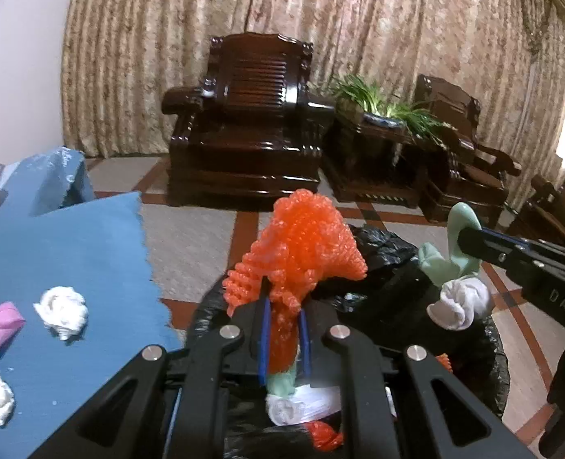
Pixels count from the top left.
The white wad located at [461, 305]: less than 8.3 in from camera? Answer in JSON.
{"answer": true}
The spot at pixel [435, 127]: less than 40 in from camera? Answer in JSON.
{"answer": false}
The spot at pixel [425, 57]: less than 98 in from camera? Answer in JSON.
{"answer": true}
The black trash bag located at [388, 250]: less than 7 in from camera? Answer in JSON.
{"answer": false}
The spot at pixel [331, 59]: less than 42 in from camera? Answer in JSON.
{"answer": false}
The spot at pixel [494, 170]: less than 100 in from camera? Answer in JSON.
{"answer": true}
